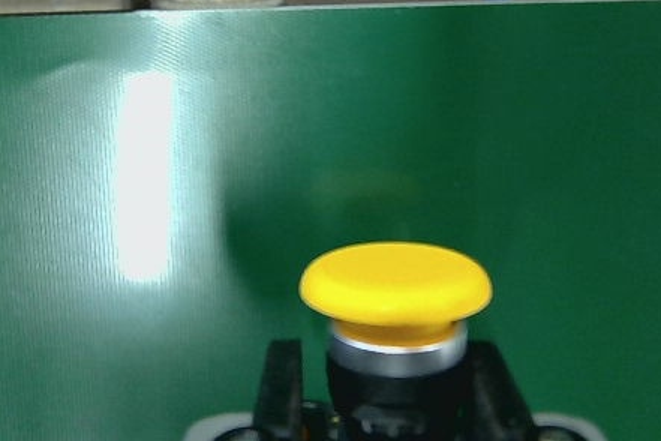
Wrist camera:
From the look of it, the yellow-capped button at (388, 293) is 6 inches from the camera.
